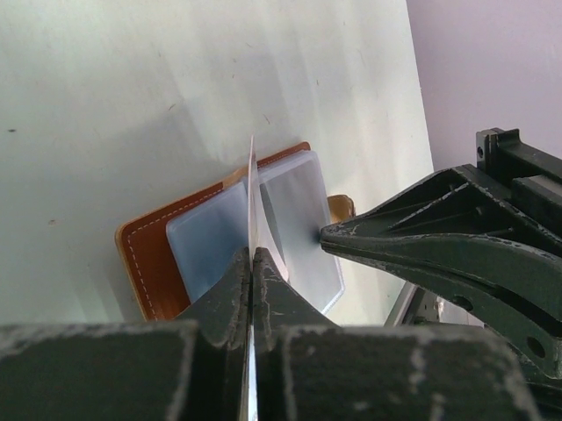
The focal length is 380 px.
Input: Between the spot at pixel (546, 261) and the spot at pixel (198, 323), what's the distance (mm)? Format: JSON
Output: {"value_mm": 116}
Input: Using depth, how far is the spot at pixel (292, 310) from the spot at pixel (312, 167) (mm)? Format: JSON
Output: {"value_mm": 142}
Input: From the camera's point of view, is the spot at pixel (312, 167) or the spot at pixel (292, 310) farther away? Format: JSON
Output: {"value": "spot at pixel (312, 167)"}
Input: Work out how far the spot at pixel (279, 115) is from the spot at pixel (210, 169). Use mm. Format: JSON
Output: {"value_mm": 73}
